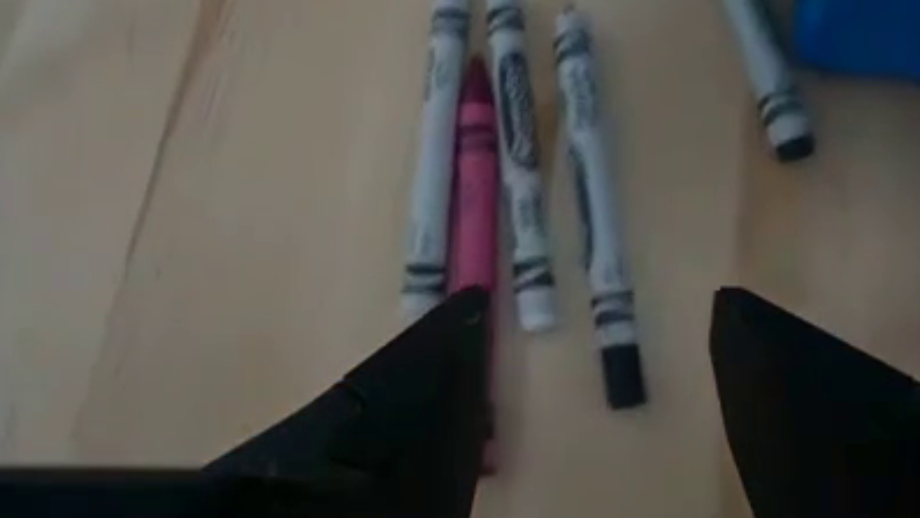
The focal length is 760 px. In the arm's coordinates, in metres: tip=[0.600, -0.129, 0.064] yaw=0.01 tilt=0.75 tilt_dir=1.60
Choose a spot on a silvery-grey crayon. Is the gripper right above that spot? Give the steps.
Silvery-grey crayon: pixel (614, 314)
Where the gripper would land: (596, 378)
Error right in the picture ~ 0.004 m
Error up in the picture ~ 0.012 m
Picture right, in the arm's axes = (cos(yaw), sin(yaw)) = (cos(0.01), sin(0.01)) = (1.000, 0.010)
Picture up, in the arm's axes = (-sin(yaw), cos(yaw)) = (-0.010, 1.000)
Move = error right * picture right + error up * picture up = 0.004 * (1.000, 0.010) + 0.012 * (-0.010, 1.000) = (0.004, 0.012) m
Target = tip + move = (0.600, -0.129) + (0.004, 0.012) = (0.604, -0.117) m
Distance to move = sqrt(0.004**2 + 0.012**2) = 0.013 m
Lined up (within 0.02 m)? 0.013 < 0.02, so yes
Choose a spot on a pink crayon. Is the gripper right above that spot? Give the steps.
Pink crayon: pixel (475, 184)
Where the gripper would land: (596, 378)
Error right in the picture ~ -0.025 m
Error up in the picture ~ 0.040 m
Picture right, in the arm's axes = (cos(yaw), sin(yaw)) = (cos(0.01), sin(0.01)) = (1.000, 0.010)
Picture up, in the arm's axes = (-sin(yaw), cos(yaw)) = (-0.010, 1.000)
Move = error right * picture right + error up * picture up = -0.025 * (1.000, 0.010) + 0.040 * (-0.010, 1.000) = (-0.025, 0.040) m
Target = tip + move = (0.600, -0.129) + (-0.025, 0.040) = (0.575, -0.089) m
Distance to move = sqrt((-0.025)**2 + 0.040**2) = 0.047 m
Lined up (within 0.02 m)? 0.047 >= 0.02, so no
